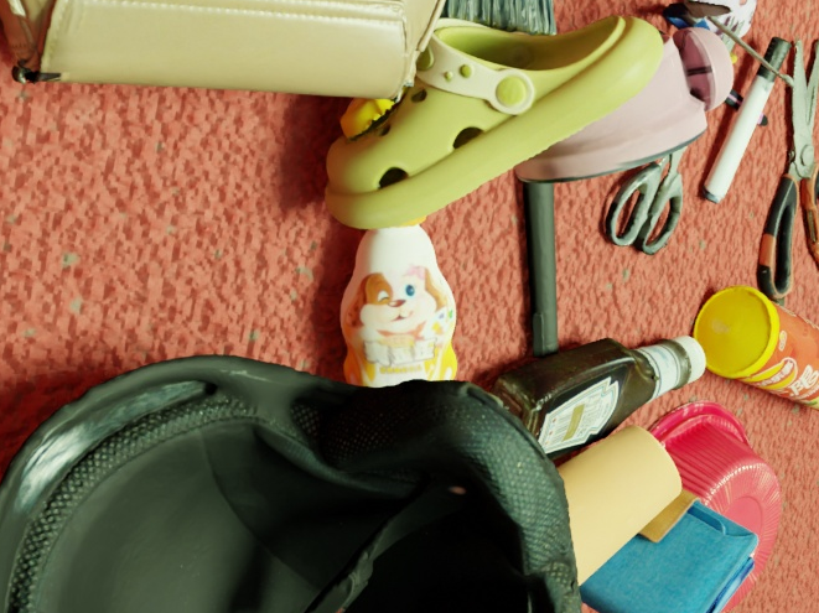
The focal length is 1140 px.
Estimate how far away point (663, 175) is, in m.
0.772
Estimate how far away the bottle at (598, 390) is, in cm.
78.1
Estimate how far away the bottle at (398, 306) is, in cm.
62.5
